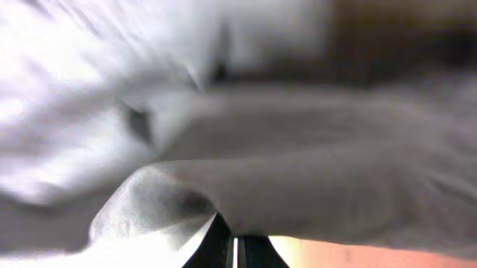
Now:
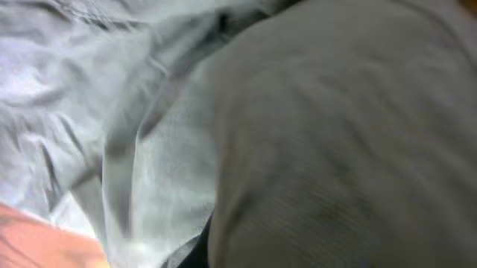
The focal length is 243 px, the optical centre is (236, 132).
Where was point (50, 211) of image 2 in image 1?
out of view
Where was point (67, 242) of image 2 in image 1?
out of view
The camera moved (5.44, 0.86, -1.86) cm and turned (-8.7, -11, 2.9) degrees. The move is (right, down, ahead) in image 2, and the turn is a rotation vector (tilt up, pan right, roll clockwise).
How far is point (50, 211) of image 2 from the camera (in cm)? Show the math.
Same point in image 1: out of view, so can't triangulate
Depth by eye ≈ 21.4 cm
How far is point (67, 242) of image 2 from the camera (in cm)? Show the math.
Same point in image 1: out of view, so can't triangulate
Depth by eye ≈ 25.1 cm
